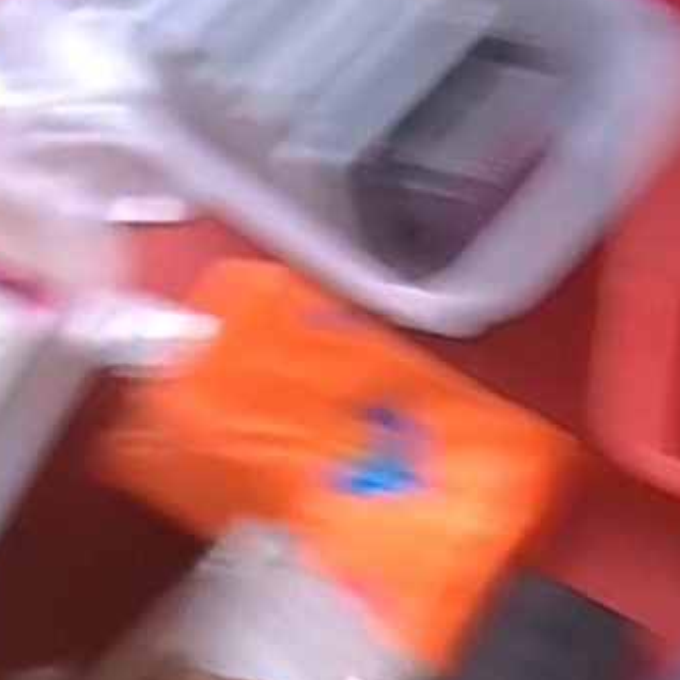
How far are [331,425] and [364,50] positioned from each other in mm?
184

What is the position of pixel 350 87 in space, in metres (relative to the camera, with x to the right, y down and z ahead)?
(0.005, -0.123, 0.583)

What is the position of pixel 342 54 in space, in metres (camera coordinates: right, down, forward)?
(0.001, -0.141, 0.590)

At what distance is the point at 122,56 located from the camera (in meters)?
0.607

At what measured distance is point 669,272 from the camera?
0.532 metres

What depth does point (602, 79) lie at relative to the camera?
0.570 metres

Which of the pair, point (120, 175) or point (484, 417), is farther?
point (120, 175)

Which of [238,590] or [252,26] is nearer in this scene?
[238,590]

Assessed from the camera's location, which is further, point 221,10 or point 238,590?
point 221,10

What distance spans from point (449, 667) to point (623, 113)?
0.261 meters

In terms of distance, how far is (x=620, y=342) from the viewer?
1.725ft

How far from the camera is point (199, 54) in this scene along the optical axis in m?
0.591

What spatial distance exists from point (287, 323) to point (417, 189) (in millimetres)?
89

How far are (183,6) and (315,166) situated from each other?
0.116 m

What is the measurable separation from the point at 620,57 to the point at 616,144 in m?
0.049

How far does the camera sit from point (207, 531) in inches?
22.70

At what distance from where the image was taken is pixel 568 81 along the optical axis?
57.3cm

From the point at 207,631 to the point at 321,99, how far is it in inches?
9.93

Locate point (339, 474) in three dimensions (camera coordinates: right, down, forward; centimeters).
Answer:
(-0.1, 6.3, 57.3)

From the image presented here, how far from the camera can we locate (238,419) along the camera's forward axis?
22.86 inches

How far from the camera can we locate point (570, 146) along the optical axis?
55.8cm
